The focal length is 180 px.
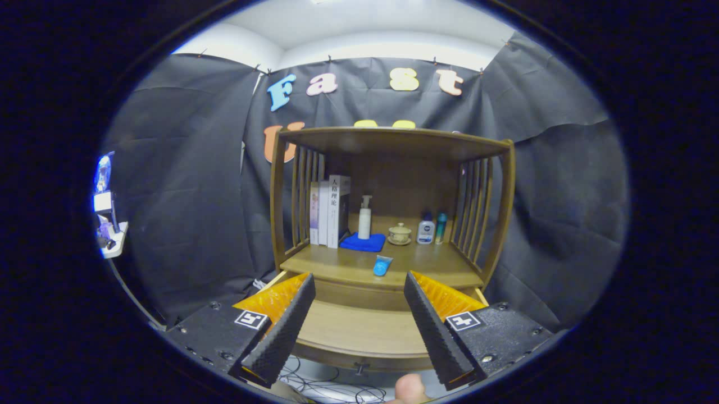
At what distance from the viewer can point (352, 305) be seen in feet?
1.371

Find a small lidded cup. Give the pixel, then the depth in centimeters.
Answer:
(399,233), 62.2 centimeters

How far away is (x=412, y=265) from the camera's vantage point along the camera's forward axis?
474mm

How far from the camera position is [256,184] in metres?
1.073

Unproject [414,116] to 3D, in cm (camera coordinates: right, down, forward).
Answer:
(30.7, -61.7, 95.2)

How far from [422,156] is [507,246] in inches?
29.72

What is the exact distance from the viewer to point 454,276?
1.277ft

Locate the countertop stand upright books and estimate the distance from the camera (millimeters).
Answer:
[330, 212], 565 millimeters

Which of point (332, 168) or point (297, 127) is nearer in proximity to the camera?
point (332, 168)

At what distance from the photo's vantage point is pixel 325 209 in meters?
0.567

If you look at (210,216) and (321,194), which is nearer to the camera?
(321,194)

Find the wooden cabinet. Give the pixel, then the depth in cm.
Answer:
(392, 146), 48.5 cm

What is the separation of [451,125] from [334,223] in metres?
0.944

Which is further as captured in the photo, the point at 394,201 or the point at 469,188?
the point at 394,201

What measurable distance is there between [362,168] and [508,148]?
1.702 ft

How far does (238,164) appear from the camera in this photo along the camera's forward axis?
958 millimetres

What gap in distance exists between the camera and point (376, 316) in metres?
0.374

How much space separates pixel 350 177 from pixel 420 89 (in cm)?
89.3

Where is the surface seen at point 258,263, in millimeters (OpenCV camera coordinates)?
(-801, 509, 1127)

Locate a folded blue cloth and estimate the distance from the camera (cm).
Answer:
[363, 242], 59.6 cm

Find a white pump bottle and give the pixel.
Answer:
(365,217)

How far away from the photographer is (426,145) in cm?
42.8

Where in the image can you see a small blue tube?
(383, 265)
